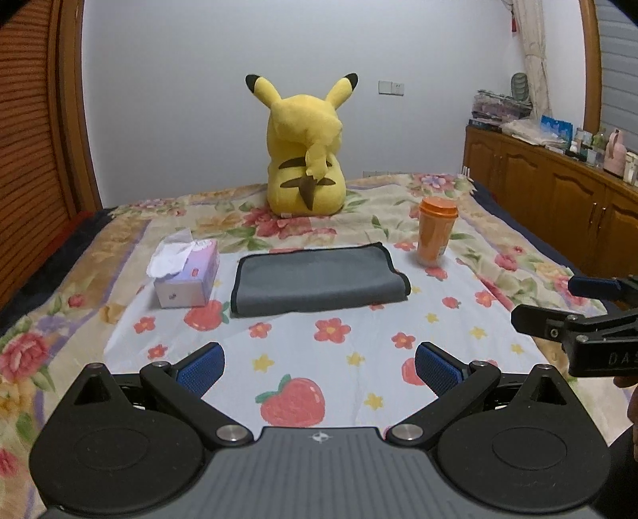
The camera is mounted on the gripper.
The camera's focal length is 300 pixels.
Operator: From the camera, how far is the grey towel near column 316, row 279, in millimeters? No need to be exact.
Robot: ~523 mm.
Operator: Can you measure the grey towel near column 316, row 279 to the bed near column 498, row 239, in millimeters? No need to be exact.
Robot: ~577 mm.
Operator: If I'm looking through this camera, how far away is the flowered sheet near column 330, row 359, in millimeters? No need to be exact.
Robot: ~388 mm.
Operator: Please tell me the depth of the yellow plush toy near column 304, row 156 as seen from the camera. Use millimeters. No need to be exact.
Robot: ~769 mm.
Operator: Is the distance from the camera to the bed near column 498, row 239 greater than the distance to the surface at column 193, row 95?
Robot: No.
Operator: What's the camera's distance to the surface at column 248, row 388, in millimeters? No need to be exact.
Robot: ~344 mm.
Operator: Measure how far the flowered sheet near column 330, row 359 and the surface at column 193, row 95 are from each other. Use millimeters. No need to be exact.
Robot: ~1703 mm.
